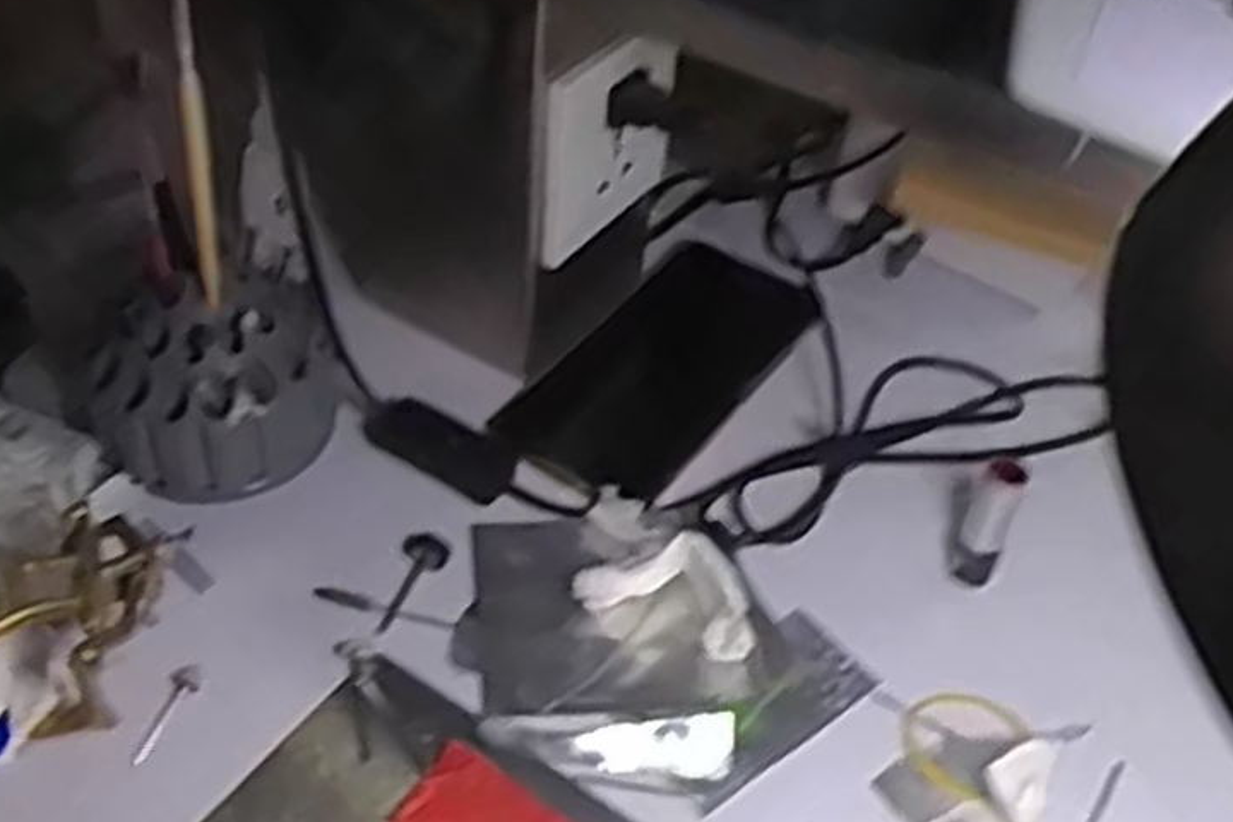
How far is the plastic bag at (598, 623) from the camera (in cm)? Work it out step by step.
Edge pixels: (451, 653), (785, 653)
Physical size: about 12.3 cm
Apparent size = 785 - 451 = 334 px
Focal length: about 1330 px
Depth = focal length * physical size / apparent size = 1330 * 12.3 / 334 = 49.0 cm
